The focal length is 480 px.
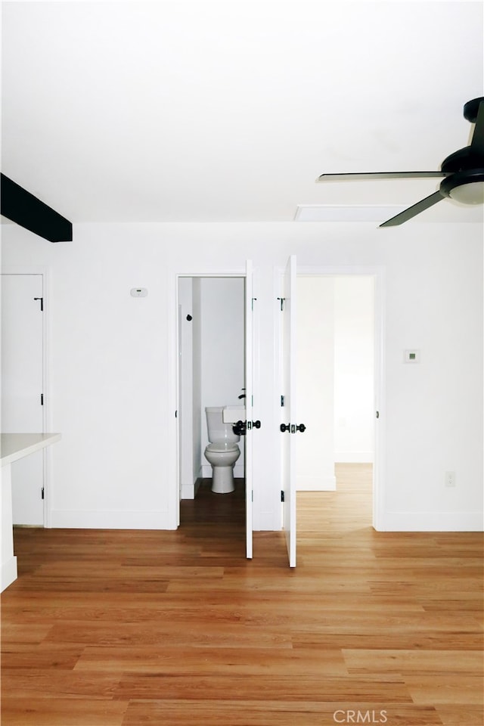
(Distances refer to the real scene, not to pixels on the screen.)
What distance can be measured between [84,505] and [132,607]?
1439mm

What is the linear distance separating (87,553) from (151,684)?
5.17ft

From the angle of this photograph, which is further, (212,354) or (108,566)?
(212,354)

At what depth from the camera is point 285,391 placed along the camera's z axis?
12.0 ft

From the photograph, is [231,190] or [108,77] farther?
[231,190]

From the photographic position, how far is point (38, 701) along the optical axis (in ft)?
6.64

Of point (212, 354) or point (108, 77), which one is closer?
point (108, 77)

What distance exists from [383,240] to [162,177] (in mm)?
1934

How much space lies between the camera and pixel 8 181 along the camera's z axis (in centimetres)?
303

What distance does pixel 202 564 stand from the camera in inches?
131

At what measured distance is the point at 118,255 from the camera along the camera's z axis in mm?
3965

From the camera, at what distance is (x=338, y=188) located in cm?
317

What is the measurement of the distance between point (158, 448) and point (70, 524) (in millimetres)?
977

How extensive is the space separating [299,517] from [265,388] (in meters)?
1.24

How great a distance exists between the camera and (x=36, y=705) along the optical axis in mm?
2002

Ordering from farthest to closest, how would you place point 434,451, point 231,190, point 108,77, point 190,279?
point 190,279 > point 434,451 > point 231,190 > point 108,77

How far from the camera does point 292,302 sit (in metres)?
3.19

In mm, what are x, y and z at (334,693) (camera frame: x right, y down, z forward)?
(399, 1424, 2055)

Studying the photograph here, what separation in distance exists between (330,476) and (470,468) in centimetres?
151

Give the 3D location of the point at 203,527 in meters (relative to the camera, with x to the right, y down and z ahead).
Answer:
(-0.32, 1.40, 4.06)

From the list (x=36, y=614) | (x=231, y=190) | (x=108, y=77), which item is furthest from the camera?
(x=231, y=190)

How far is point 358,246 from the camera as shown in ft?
12.9

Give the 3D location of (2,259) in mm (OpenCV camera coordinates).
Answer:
(-1987, -863, 3963)
